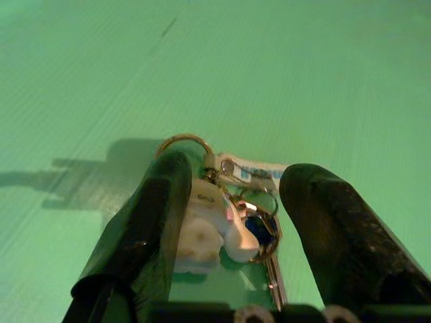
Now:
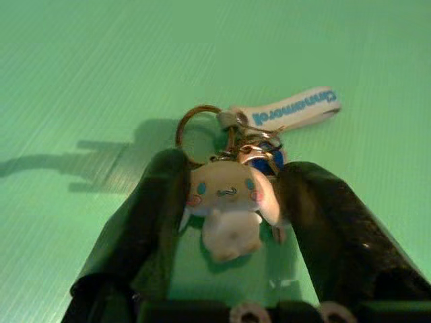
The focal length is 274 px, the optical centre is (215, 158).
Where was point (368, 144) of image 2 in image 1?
hidden
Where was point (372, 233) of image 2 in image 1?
on the gripper
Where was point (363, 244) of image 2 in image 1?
on the gripper
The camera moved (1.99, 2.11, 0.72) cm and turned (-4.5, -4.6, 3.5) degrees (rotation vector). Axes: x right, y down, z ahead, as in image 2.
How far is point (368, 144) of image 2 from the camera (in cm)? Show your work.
In image 1: hidden, so can't triangulate
Depth by eye ~ 13.7 cm
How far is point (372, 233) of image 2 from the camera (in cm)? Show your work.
In image 1: it moves with the camera, so can't triangulate
Depth by eye ~ 6.1 cm
